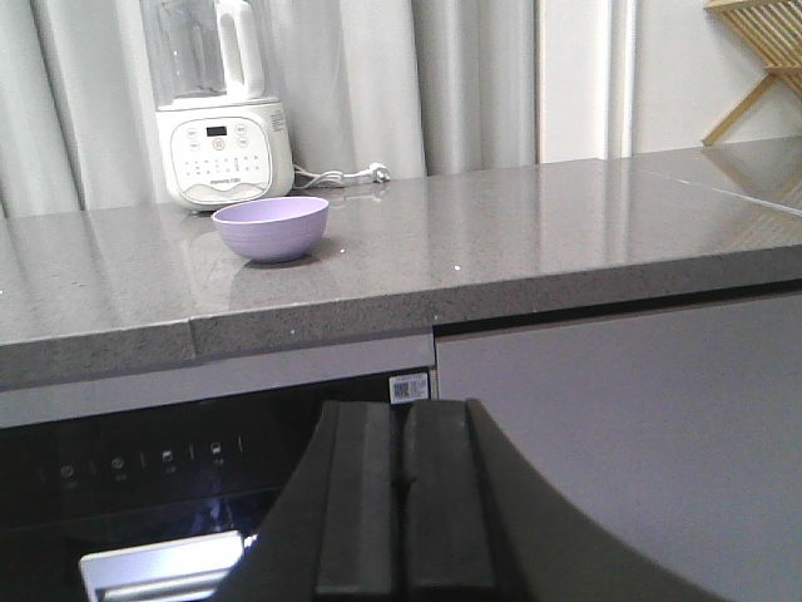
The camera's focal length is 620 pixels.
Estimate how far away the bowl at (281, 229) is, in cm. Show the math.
True size ≈ 11.7 cm
Edge pixels: (219, 232), (325, 227)
Apparent size = √((325 − 219)² + (232 − 227)²) = 106 px
Depth = focal length × true size / apparent size = 620 × 11.7 / 106 = 68.4 cm
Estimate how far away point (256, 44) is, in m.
0.96
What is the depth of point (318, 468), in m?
0.09
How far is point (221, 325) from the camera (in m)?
0.57
